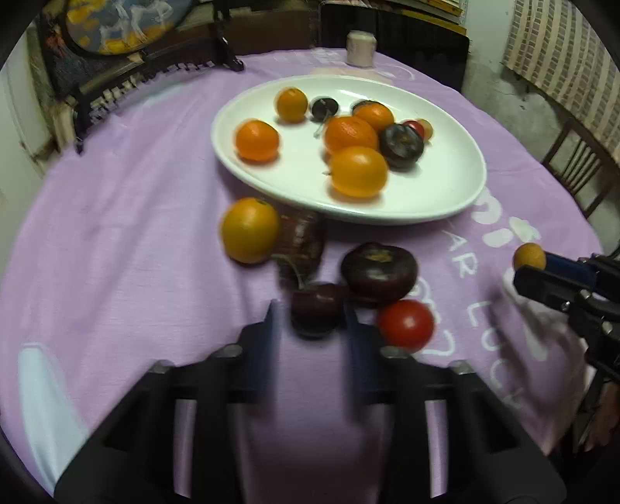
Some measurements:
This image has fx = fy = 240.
What distance separates point [284, 43] from the white oval plate at pixel [457, 182]? (in millimetres) No need to be exact. 1160 mm
How far from the camera would you say point [298, 297] is? (in millimetres) No need to be exact. 113 mm
Give a pixel on a dark cherry, and its distance along the optical axis in millimetres. [316, 308], 109 mm
Let me check the distance from the red tomato at pixel [406, 325] to point [245, 269]. (in millimetres) No need to be exact. 96 mm
Range to point [321, 339]? (in millimetres) No need to be exact. 120 mm
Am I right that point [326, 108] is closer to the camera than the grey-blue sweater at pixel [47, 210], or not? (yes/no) I can't tell, because I don't see any grey-blue sweater.
